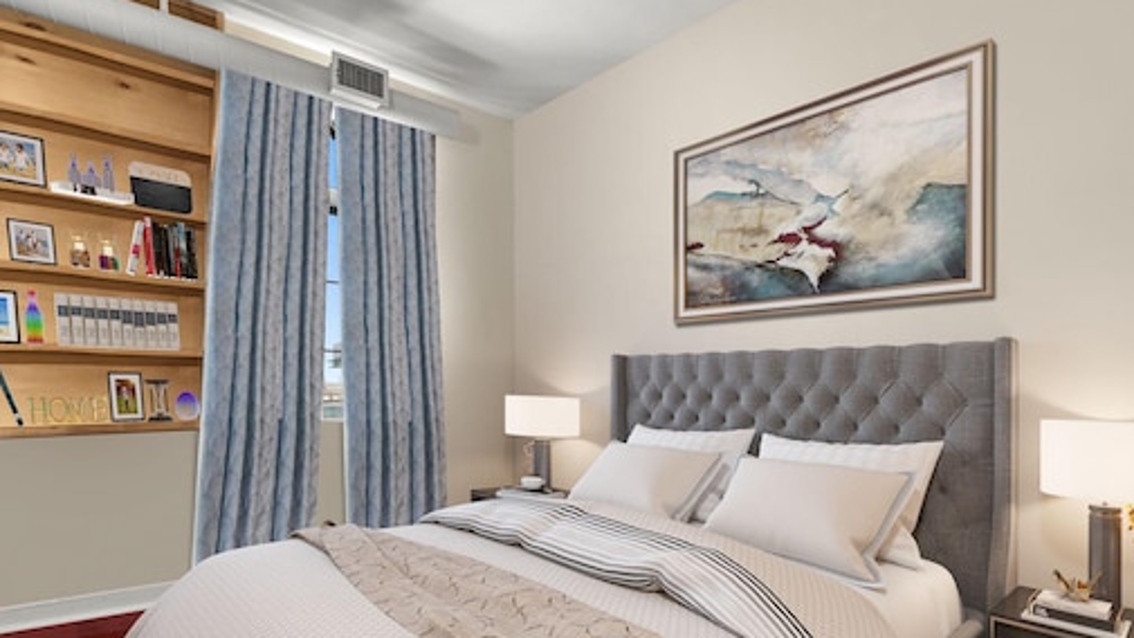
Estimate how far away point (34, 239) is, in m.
2.98
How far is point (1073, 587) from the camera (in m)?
1.92
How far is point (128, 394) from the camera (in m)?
3.22
